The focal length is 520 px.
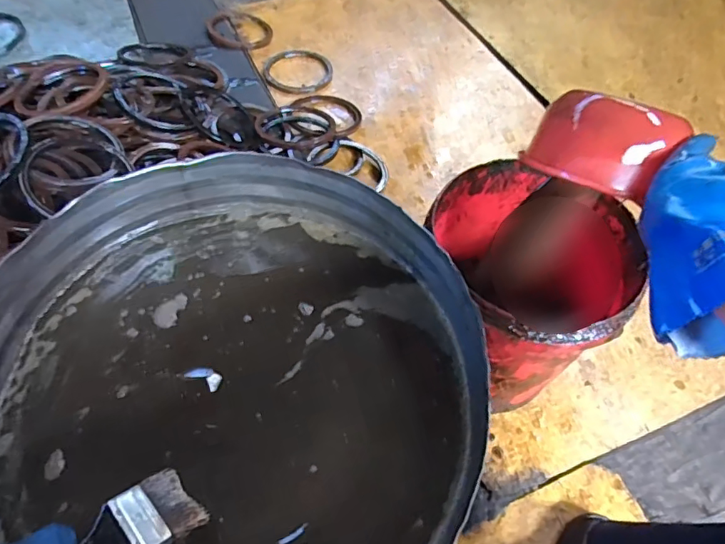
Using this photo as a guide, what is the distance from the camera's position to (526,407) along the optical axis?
927 mm

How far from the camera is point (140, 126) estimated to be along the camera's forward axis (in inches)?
44.18

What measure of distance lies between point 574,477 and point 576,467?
0.026 metres

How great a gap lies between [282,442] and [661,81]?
4.578 feet

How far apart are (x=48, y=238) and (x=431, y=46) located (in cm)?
123.9

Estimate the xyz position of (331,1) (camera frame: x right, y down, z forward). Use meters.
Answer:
(-0.104, -0.893, 1.713)

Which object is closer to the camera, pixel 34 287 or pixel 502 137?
pixel 34 287

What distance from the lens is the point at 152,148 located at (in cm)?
101.2

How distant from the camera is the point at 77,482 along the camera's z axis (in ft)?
1.795

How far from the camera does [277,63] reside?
58.71 inches

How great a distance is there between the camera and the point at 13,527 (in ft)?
1.693

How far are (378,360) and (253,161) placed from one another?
31.7 cm

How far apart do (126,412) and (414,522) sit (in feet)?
1.125

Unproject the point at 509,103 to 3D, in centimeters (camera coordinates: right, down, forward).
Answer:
(37.8, -43.8, 137.3)

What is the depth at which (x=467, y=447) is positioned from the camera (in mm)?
580

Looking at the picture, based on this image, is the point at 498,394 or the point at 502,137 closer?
the point at 498,394

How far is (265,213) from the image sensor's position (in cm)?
78.8

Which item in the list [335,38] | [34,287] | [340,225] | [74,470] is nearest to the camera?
[74,470]

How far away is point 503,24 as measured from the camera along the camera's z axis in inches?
62.26

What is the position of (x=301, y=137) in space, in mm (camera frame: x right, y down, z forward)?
(-151, -330, 1270)

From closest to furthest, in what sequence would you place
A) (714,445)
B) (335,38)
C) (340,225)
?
1. (340,225)
2. (714,445)
3. (335,38)

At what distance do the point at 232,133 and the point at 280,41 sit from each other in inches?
17.77
